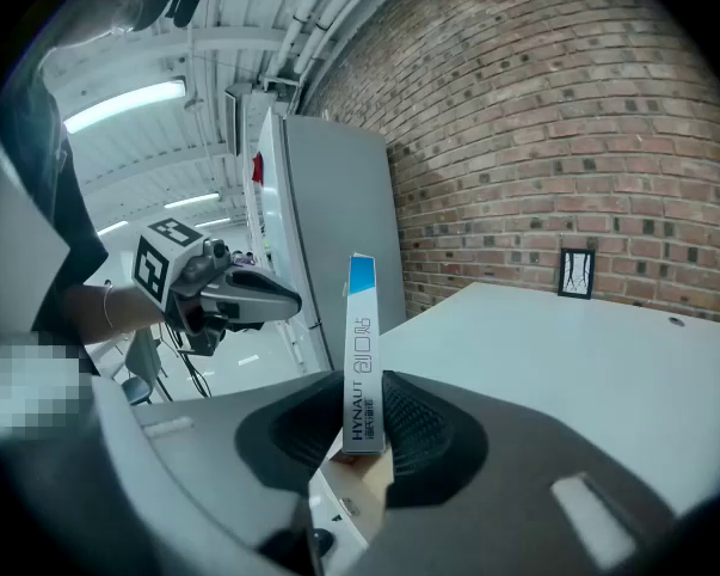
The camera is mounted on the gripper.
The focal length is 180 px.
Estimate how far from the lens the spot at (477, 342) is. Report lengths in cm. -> 33.0 centimetres.
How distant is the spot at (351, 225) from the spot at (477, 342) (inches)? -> Looks like 24.1 inches.
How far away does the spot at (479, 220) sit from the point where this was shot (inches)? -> 23.2 inches.
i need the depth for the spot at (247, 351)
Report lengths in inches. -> 72.0 inches or so.
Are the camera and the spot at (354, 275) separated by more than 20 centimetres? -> no
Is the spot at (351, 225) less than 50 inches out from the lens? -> yes
